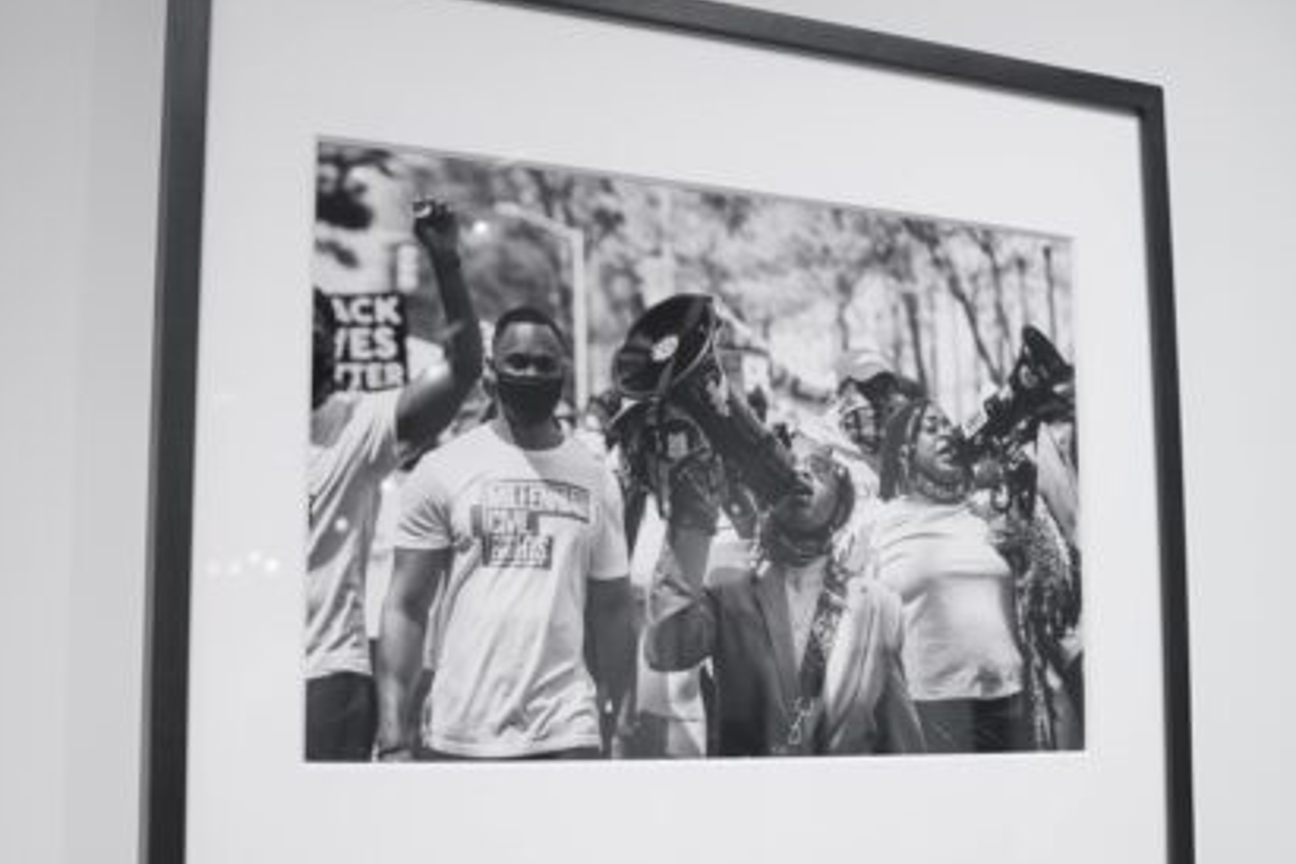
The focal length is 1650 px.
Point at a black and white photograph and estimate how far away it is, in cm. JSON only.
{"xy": [679, 474], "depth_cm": 87.8}
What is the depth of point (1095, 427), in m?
0.985
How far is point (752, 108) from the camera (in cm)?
91.6
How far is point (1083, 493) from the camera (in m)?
0.977
